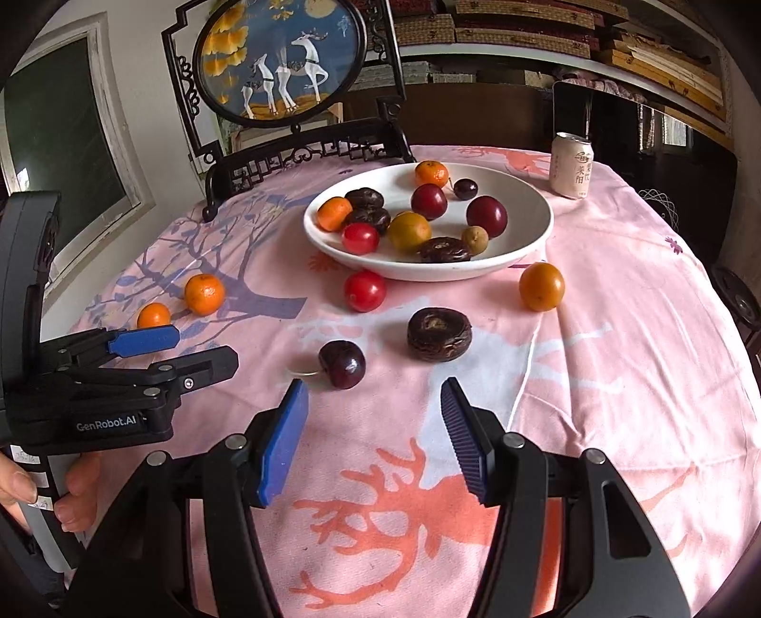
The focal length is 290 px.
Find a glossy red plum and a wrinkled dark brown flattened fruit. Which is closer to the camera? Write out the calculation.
Glossy red plum: pixel (364, 291), depth ≈ 21.2 cm
Wrinkled dark brown flattened fruit: pixel (439, 333), depth ≈ 17.4 cm
Compare the depths: 17.4 < 21.2
Closer to the camera: wrinkled dark brown flattened fruit
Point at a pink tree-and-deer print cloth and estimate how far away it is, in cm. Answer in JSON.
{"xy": [618, 361], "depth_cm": 15.1}
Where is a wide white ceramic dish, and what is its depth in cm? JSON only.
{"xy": [540, 209], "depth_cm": 25.2}
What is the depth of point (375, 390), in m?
0.175
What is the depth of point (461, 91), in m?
0.845
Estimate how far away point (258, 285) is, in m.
0.268
